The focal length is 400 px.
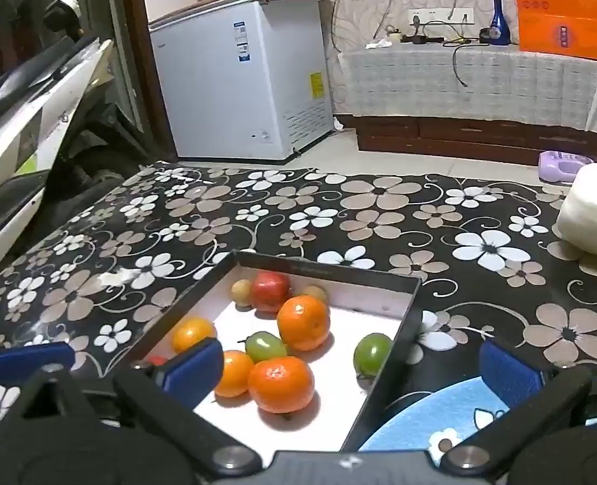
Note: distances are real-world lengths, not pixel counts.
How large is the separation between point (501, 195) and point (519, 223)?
66 millimetres

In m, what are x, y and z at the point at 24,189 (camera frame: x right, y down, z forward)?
(-0.787, -0.148, 0.940)

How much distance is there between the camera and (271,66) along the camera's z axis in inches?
68.12

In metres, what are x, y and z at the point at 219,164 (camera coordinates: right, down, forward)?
(-0.439, -0.420, 2.140)

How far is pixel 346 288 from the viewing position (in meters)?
0.310

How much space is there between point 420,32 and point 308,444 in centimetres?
207.3

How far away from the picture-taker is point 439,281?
32.9 centimetres

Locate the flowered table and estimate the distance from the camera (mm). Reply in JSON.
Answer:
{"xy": [400, 214], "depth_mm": 443}

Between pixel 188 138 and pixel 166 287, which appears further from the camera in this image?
pixel 188 138

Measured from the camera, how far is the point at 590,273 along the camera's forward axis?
29.0cm

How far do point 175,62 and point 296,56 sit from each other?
67.1cm

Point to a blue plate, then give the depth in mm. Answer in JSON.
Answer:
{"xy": [416, 419], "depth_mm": 193}

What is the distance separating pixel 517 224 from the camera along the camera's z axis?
380 millimetres

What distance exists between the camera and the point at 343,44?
206.4 centimetres

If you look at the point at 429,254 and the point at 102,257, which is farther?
the point at 102,257

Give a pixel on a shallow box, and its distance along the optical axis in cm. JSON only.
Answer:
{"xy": [403, 338], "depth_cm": 24.2}

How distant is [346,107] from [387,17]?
0.591 meters

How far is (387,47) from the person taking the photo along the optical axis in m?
1.632

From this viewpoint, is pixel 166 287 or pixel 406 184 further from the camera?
pixel 406 184

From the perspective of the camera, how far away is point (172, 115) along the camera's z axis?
7.189 feet
